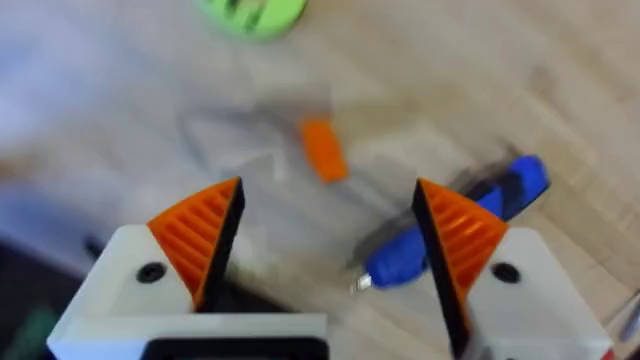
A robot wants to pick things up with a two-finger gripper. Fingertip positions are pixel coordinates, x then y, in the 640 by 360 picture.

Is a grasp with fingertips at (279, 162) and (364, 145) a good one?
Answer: Yes

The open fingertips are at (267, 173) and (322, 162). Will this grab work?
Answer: No

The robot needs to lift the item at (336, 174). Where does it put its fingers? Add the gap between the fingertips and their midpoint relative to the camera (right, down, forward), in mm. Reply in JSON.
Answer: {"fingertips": [[294, 156], [348, 143]], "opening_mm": 45, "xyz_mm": [-2, -20, 294]}

